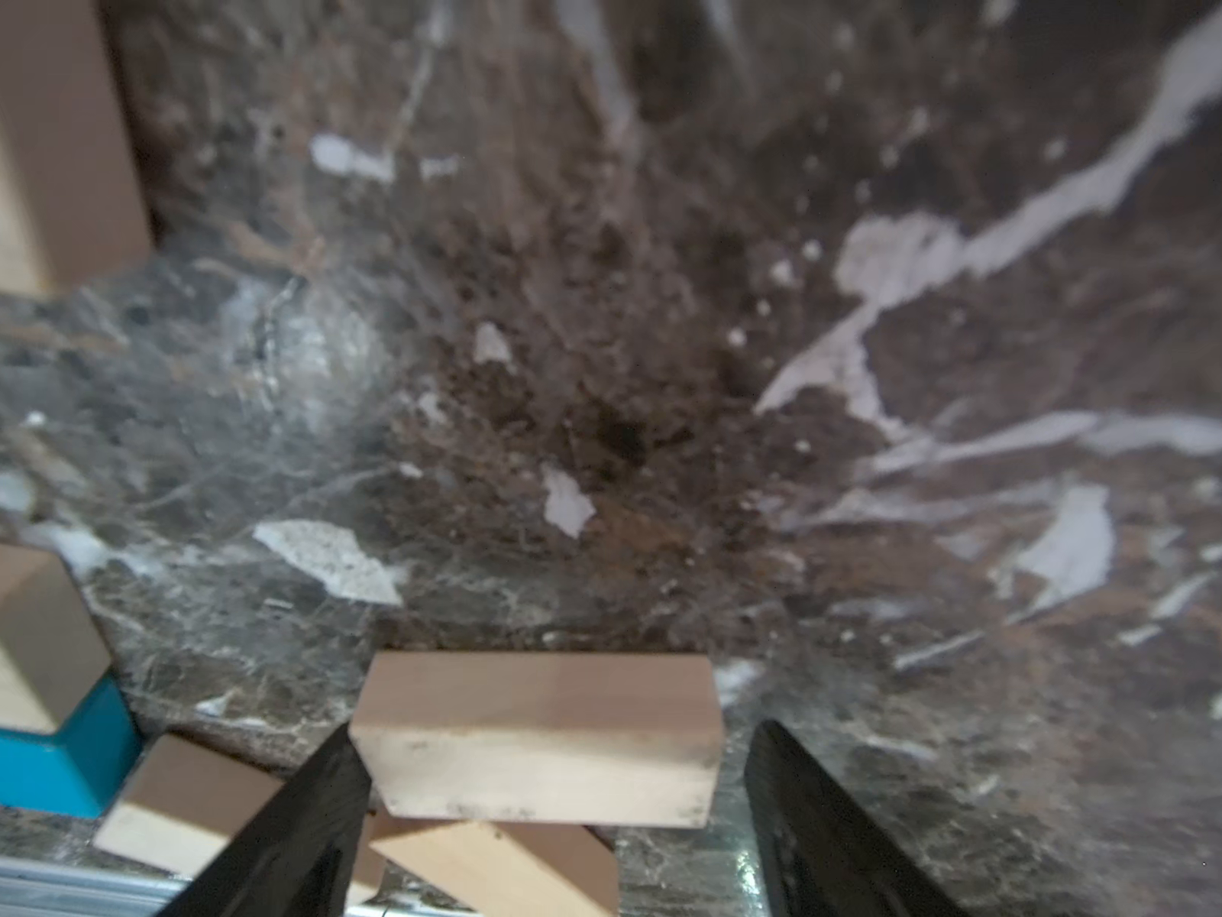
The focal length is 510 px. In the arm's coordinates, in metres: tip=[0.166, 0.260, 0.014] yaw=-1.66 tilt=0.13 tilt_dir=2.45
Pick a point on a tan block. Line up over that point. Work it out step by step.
Tan block: at (535, 740)
Going straight down, the gripper lands at: (558, 753)
Error right in the picture ≈ -0.003 m
Error up in the picture ≈ 0.016 m
Picture right, in the arm's axes = (cos(yaw), sin(yaw)) = (cos(-1.66), sin(-1.66)) = (-0.089, -0.996)
Picture up, in the arm's axes = (-sin(yaw), cos(yaw)) = (0.996, -0.089)
Move = error right × picture right + error up × picture up = -0.003 × (-0.089, -0.996) + 0.016 × (0.996, -0.089) = (0.016, 0.002) m
Goal = tip + move = (0.166, 0.260) + (0.016, 0.002) = (0.182, 0.262) m
Distance to move = √(0.016² + 0.002²) = 0.016 m
Already lined up (within 0.02 m)? 0.016 < 0.02, so yes
